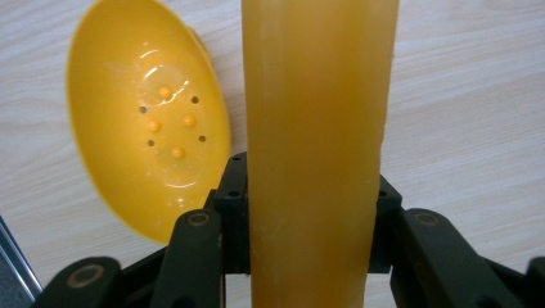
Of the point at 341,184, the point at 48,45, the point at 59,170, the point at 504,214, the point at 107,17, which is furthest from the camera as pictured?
the point at 504,214

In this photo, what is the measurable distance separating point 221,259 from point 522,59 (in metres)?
0.256

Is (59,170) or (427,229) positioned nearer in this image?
(427,229)

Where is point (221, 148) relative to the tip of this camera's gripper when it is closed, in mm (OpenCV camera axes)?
(-39, -10, 49)

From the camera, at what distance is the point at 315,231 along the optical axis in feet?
0.214

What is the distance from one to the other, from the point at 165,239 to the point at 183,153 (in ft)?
0.168

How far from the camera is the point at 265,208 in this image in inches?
2.63

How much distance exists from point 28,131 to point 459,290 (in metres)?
0.246

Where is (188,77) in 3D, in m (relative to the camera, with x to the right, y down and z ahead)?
(-0.048, -0.044, 0.161)

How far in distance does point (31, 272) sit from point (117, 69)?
0.183 metres

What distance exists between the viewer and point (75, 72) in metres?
0.141

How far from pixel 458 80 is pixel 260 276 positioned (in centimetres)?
20.6

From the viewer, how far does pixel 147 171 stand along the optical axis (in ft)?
0.552

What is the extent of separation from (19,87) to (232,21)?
146 mm

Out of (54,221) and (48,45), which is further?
(54,221)

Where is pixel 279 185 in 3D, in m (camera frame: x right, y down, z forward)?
(0.002, 0.007, 0.063)

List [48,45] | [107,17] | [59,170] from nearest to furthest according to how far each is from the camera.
[107,17], [48,45], [59,170]

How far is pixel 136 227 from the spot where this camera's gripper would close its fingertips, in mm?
100

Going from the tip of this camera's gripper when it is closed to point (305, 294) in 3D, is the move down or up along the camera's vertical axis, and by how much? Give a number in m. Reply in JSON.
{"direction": "down", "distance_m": 0.029}

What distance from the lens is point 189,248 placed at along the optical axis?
0.062m

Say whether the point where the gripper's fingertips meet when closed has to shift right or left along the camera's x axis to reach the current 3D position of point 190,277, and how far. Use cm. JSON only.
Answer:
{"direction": "left", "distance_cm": 2.6}

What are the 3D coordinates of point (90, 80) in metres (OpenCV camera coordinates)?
(-0.097, -0.039, 0.148)

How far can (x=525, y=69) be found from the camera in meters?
0.203

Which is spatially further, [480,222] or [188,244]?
[480,222]

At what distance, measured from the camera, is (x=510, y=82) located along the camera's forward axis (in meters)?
0.205

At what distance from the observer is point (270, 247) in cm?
6.9

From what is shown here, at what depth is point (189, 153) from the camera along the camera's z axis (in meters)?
0.171
